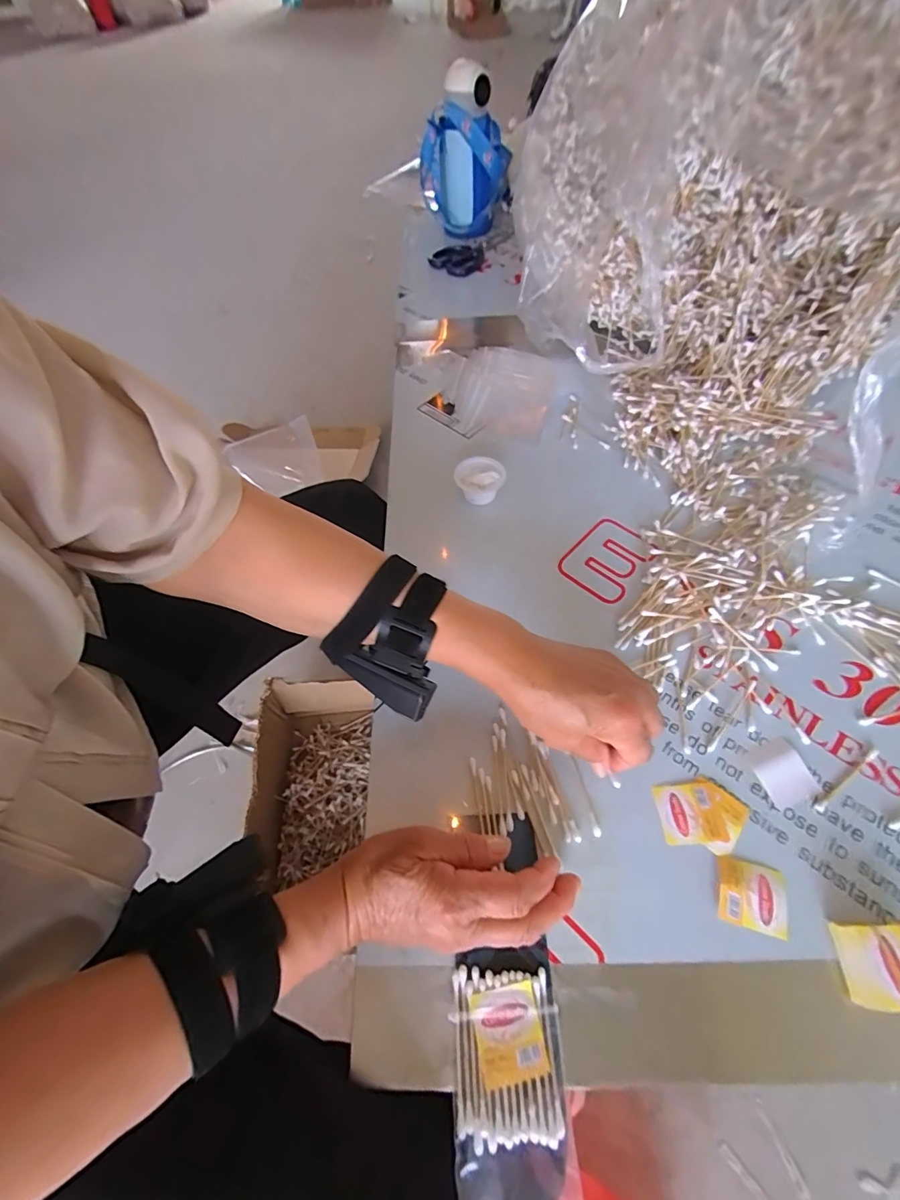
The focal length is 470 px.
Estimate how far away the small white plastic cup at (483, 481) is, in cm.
51.7
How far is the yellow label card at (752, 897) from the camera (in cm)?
31.2
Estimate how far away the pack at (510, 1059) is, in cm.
26.5
